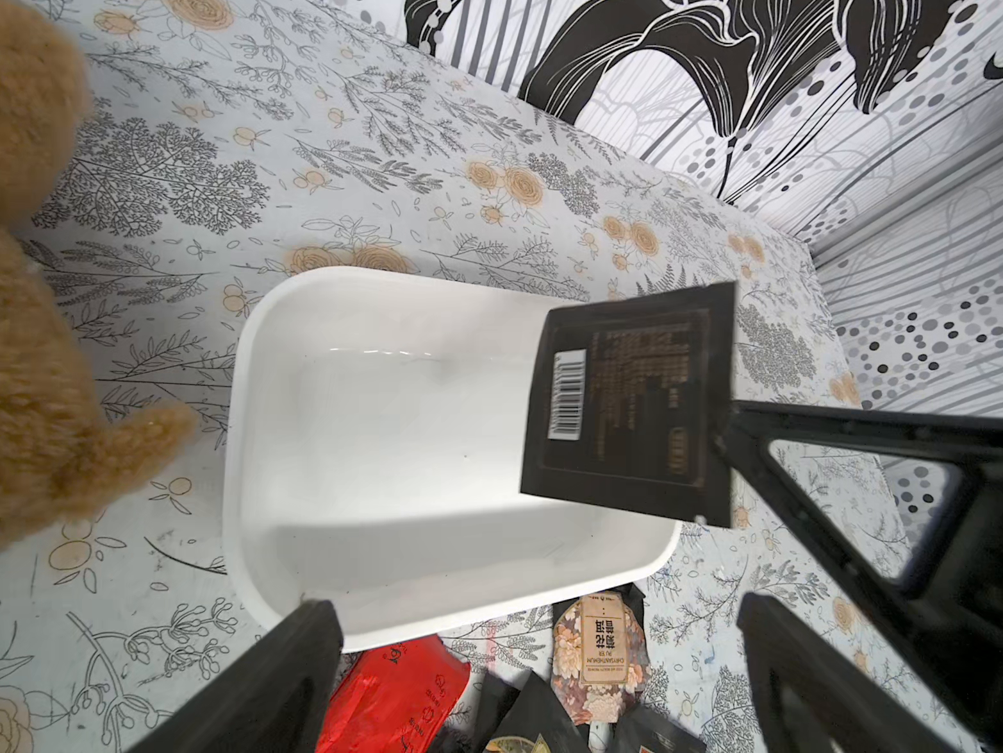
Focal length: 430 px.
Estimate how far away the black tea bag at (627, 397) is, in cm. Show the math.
True span ≈ 7.5 cm
Endpoints: (625, 510), (629, 300)
Span in pixels = sqrt((629 - 625)^2 + (510 - 300)^2) = 210 px
Distance = focal length * true span / span in pixels = 430 * 7.5 / 210 = 15.4 cm
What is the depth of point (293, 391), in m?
0.24
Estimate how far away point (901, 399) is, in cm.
59.7
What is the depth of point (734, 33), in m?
0.42
